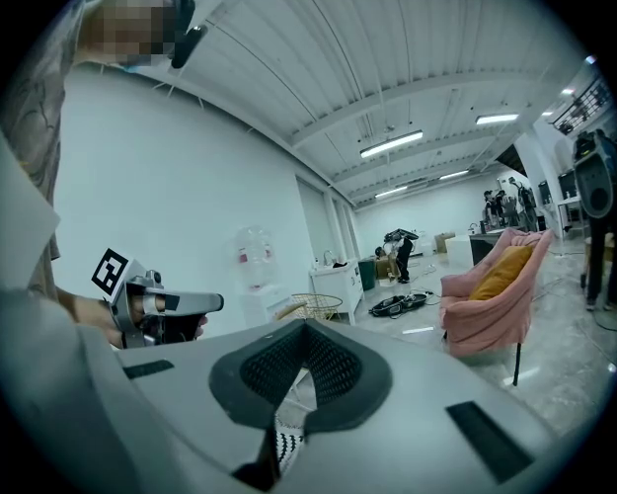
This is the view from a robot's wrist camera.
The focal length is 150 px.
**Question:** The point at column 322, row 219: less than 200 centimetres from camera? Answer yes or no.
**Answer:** No

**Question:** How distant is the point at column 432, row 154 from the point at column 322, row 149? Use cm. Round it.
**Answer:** About 337 centimetres

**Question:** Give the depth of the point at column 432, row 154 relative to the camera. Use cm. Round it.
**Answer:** About 313 centimetres

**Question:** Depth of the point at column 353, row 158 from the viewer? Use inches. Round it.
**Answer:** About 125 inches

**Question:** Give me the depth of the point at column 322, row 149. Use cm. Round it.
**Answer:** About 270 centimetres

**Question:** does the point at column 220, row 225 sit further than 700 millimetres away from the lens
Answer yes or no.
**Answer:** Yes

